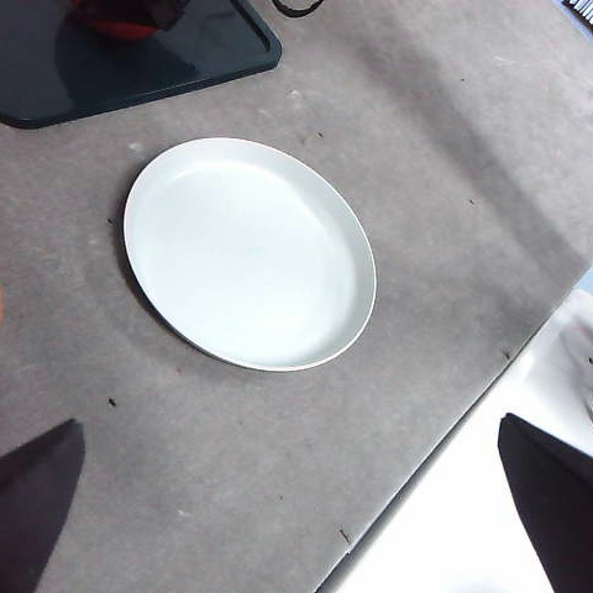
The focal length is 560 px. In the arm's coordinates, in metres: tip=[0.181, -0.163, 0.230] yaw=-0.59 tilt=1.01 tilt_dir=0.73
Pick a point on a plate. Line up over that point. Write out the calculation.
Plate: pixel (250, 253)
Where the gripper would land: (142, 577)
Offset right in the image: about 0.042 m
Offset up in the image: about 0.210 m
Image right, in the arm's axes = (cos(yaw), sin(yaw)) = (cos(-0.59), sin(-0.59)) = (0.831, -0.556)
Image up, in the arm's axes = (-sin(yaw), cos(yaw)) = (0.556, 0.831)
Move = offset right * image right + offset up * image up = 0.042 * (0.831, -0.556) + 0.210 * (0.556, 0.831) = (0.152, 0.151) m
Target = tip + move = (0.181, -0.163) + (0.152, 0.151) = (0.333, -0.012) m
Distance to move = sqrt(0.152^2 + 0.151^2) = 0.214 m
Lined up already (within 0.02 m)? 0.214 >= 0.02, so no
